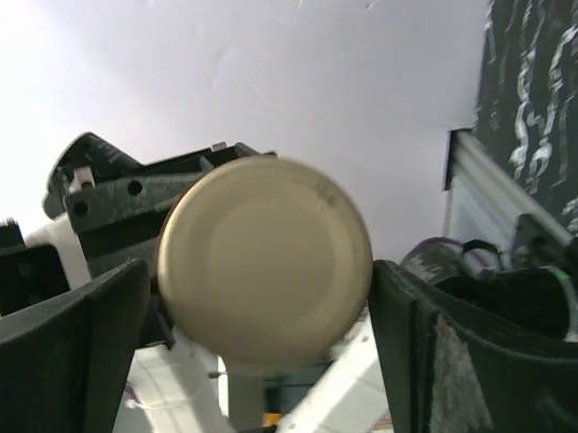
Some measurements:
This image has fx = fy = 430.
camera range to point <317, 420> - 375 millimeters.
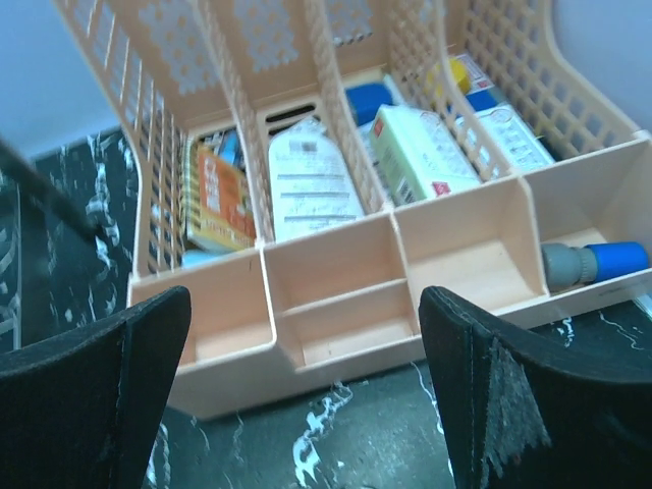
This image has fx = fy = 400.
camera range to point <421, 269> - 281 millimeters.
